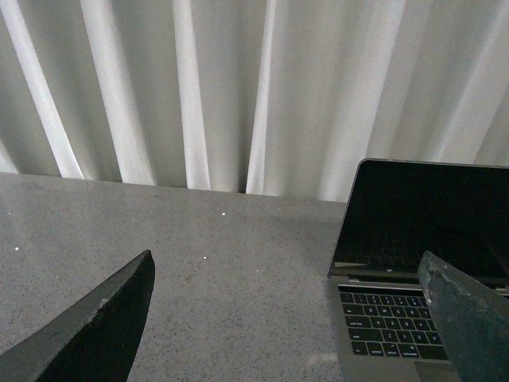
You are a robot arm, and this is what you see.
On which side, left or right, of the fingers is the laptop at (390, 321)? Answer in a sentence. To line up with the laptop at (390, 321), the gripper must shift right.
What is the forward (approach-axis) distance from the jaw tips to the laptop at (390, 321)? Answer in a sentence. The along-axis distance from the fingertips to the laptop at (390, 321) works out to 199 millimeters.
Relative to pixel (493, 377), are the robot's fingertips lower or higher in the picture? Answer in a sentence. The robot's fingertips are higher in the picture.
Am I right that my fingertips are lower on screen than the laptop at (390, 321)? No.
